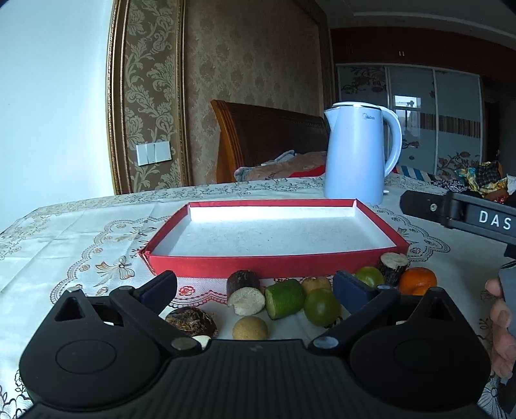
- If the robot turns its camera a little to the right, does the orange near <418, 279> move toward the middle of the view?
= yes
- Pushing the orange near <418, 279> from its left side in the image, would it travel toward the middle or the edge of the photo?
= the edge
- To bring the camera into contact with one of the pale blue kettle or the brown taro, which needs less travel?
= the brown taro
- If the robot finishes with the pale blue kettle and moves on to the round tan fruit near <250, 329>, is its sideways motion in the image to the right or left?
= left
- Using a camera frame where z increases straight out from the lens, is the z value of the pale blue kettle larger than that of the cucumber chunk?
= yes
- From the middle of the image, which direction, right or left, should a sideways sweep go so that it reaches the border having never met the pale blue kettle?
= left
